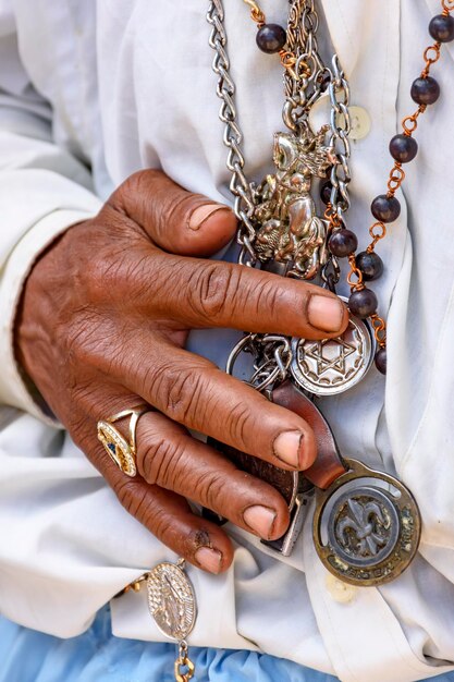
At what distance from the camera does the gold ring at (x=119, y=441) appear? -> Roughly 44.0 centimetres.
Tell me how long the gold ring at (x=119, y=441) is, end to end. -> I'd say 2.3 centimetres.
